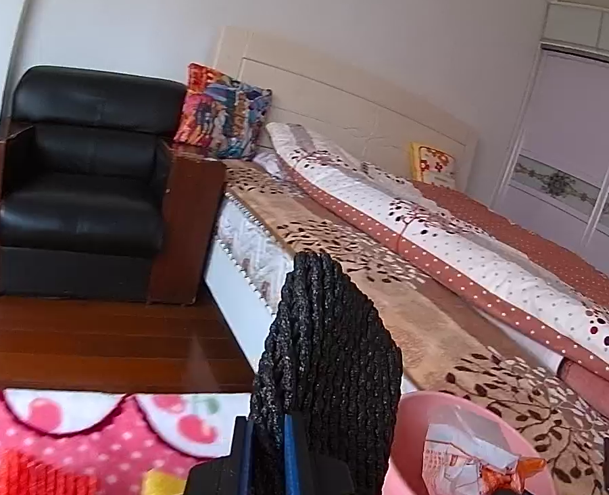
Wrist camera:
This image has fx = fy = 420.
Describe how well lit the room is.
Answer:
The room is fairly evenly lit and bright enough to make out the furniture clearly.
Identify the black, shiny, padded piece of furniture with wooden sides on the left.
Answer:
It is an armchair.
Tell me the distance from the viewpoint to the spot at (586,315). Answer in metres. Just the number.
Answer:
0.60
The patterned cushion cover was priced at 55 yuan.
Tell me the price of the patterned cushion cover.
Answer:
The patterned cushion cover was priced at 55 yuan.
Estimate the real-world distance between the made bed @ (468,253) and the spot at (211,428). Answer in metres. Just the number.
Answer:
0.70
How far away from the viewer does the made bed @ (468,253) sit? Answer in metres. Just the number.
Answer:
0.85
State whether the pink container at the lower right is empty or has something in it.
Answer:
It has something in it, including a crumpled white and orange wrapper.
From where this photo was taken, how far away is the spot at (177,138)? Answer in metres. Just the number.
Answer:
1.58
